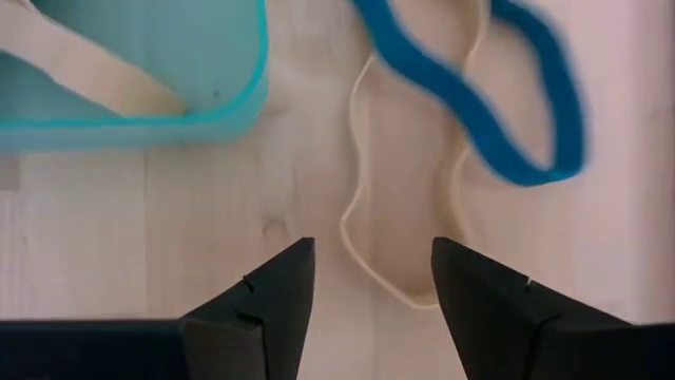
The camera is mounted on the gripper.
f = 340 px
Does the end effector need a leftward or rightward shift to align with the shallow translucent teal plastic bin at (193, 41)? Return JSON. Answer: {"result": "left"}
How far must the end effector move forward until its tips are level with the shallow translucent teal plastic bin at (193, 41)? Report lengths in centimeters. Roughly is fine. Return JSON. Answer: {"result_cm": 6}
